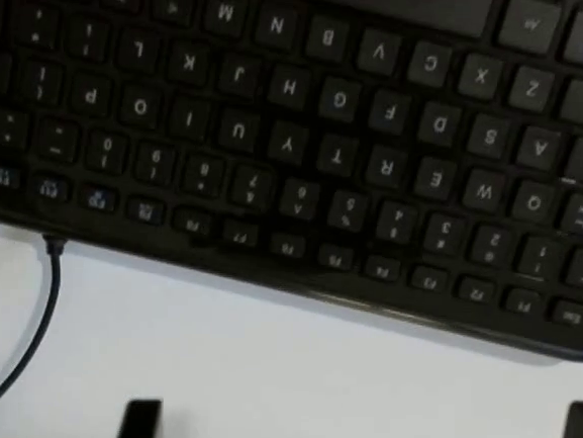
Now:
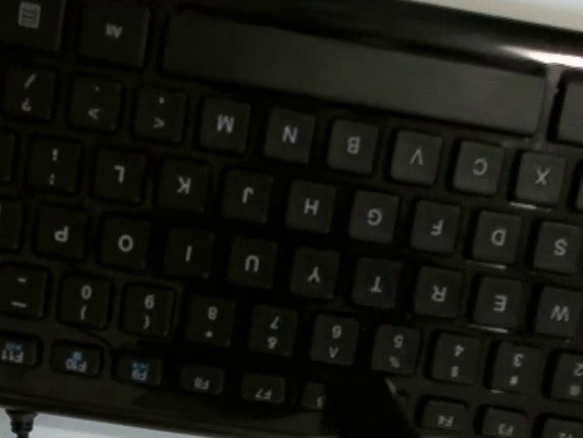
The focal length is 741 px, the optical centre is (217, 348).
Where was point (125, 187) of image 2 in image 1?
[143, 61]
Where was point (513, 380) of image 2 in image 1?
[440, 244]
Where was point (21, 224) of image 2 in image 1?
[60, 85]
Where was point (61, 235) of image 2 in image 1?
[90, 96]
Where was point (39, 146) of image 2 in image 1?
[77, 21]
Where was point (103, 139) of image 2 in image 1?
[128, 19]
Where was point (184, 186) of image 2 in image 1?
[189, 63]
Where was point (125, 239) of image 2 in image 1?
[140, 103]
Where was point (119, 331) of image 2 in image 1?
[132, 178]
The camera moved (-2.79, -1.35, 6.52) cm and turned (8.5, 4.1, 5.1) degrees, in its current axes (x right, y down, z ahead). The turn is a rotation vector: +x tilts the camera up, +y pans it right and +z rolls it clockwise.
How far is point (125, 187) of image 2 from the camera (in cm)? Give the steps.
Match in image 1: (143, 61)
Lens distortion: small
With the camera's turn undone = (143, 61) rotated by (-8.5, -4.1, -5.1) degrees = (74, 189)
Shift in x = 74 - 125 = -51 px
Pixels from centre = 74 - 217 = -143 px
Depth = (focal length * move right - pixels from centre * move ahead) / shift = (741 * (-2.79) - (-143) * 6.52) / (-51) = (-2067.39 - (-932.36)) / (-51) = -1135.03 / (-51) = 22.3 cm
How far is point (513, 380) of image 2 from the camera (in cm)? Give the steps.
Match in image 1: (440, 244)
Lens distortion: small
With the camera's turn undone = (440, 244) rotated by (-8.5, -4.1, -5.1) degrees = (376, 339)
Shift in x = 376 - 513 = -137 px
Pixels from centre = 376 - 217 = 159 px
Depth = (focal length * move right - pixels from centre * move ahead) / shift = (741 * (-2.79) - 159 * 6.52) / (-137) = (-2067.39 - 1036.68) / (-137) = -3104.07 / (-137) = 22.7 cm
